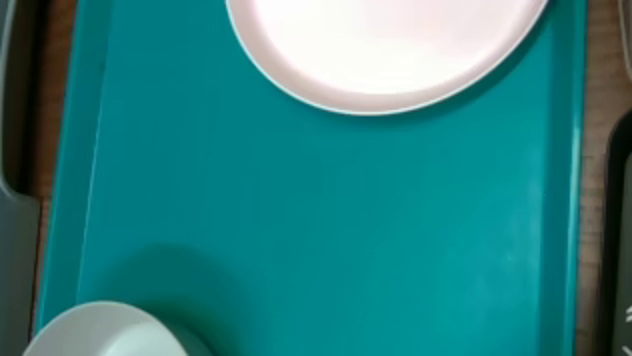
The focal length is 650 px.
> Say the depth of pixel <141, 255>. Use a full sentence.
The range from the camera to pixel <141, 255> is 15.5 inches.
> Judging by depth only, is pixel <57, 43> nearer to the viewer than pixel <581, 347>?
nope
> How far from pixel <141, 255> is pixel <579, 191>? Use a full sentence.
Between pixel <579, 191> and pixel <141, 255>, the distance is 9.8 inches.
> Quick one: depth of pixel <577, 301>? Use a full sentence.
The camera is separated from pixel <577, 301> by 11.6 inches.
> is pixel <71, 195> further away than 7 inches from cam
yep
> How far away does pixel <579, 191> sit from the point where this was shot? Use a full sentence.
Looking through the camera, pixel <579, 191> is about 11.6 inches away.
